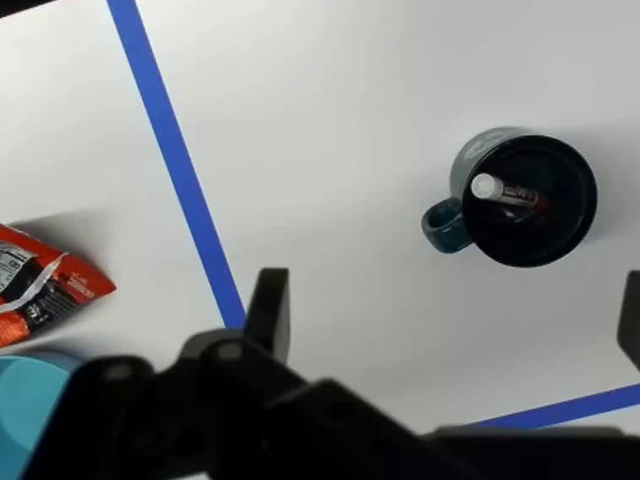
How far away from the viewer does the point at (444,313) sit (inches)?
Depth: 23.6 in.

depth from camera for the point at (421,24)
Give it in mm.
Looks like 518 mm.

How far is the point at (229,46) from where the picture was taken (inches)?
20.9 in or so.

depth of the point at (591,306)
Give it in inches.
The depth is 23.3 in.

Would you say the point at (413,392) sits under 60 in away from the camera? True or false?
True.

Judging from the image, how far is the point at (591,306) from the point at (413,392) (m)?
The distance is about 0.192 m.

